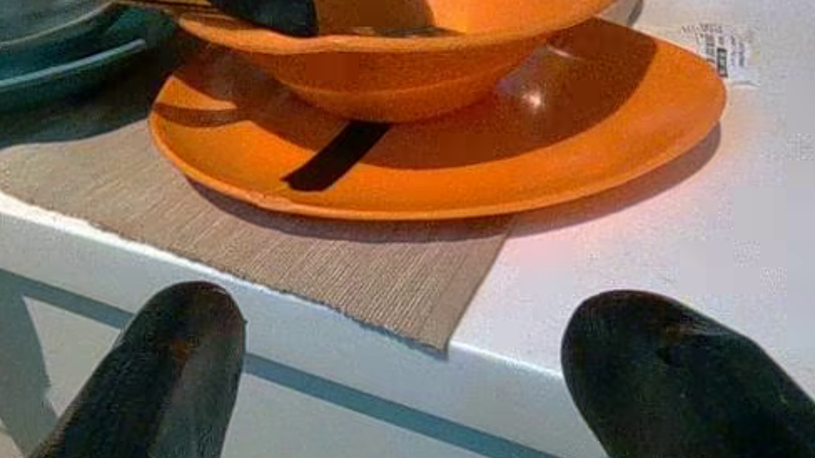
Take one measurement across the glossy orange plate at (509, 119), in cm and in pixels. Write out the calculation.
Real size ~ 20.5 cm
Edges: (159, 146), (723, 104)
Size in pixels = sqrt((723 - 159)**2 + (146 - 104)**2) = 566 px
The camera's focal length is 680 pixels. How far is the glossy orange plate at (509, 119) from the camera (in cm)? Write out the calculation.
Depth = focal length * real size / size in pixels = 680 * 20.5 / 566 = 24.6 cm
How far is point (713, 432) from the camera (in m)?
0.070
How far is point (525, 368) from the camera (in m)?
0.182
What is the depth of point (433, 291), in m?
0.205
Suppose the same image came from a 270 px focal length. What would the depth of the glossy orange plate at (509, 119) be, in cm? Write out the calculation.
Depth = focal length * real size / size in pixels = 270 * 20.5 / 566 = 9.8 cm
